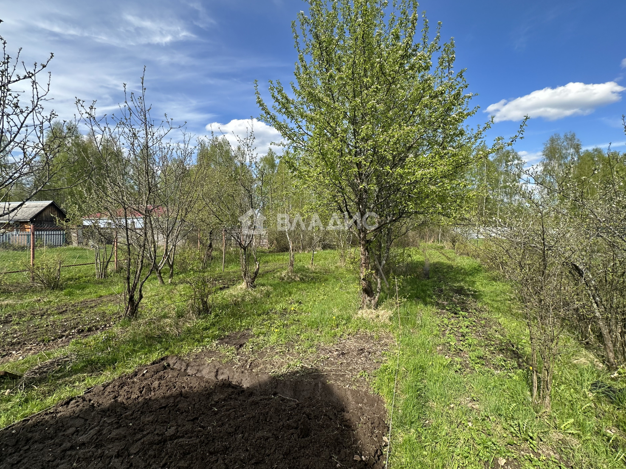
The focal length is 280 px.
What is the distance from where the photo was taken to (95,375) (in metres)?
3.47

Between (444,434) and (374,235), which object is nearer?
(444,434)

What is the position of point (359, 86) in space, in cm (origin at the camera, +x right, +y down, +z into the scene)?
(86, -277, 515)

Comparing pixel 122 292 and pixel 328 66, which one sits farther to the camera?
pixel 122 292

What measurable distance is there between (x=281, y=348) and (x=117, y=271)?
777 centimetres

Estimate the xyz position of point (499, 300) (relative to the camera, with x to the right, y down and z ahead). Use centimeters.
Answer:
(479, 169, 741)

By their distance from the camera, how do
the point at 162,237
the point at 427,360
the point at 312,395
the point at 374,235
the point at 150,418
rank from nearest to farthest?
the point at 150,418 → the point at 312,395 → the point at 427,360 → the point at 374,235 → the point at 162,237

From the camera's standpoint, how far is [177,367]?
147 inches

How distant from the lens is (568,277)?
387 cm

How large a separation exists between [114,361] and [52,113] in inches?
128

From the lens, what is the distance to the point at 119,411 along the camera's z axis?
2.78m

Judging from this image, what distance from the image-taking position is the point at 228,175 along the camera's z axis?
8.25m

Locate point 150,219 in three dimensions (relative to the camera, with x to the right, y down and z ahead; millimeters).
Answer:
(-3031, -293, 5045)

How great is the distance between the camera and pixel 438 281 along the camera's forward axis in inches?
382

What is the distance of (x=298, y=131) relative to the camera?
5.72 m

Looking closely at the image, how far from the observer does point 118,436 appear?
2440 millimetres

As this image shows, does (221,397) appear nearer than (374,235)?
Yes

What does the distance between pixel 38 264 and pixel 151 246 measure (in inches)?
166

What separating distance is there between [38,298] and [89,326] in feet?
9.68

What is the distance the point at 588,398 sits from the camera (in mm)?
3214

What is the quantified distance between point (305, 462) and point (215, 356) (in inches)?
85.3

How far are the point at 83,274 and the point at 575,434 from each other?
37.7 ft

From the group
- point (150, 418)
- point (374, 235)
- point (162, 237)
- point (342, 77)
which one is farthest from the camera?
point (162, 237)
